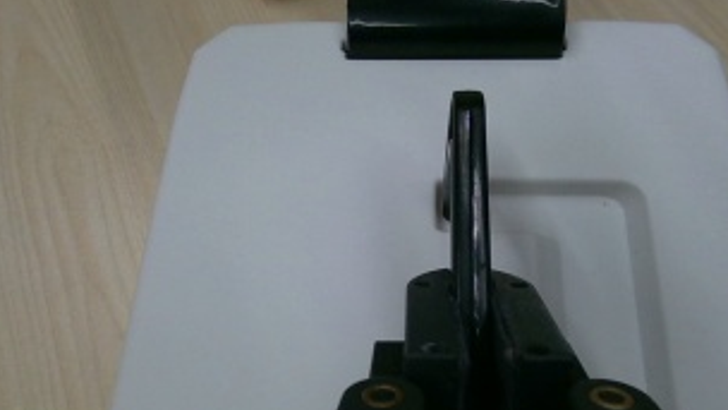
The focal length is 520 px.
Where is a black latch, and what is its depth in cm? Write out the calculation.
Location: (413, 22)
Edge pixels: (348, 22), (563, 22)
Size in the image = 563 - 348 = 215 px
Physical size: about 6.5 cm
Distance = focal length * physical size / size in the image = 520 * 6.5 / 215 = 15.7 cm
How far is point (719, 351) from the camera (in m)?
0.135
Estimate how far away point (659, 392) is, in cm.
13.4
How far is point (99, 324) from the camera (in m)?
0.172
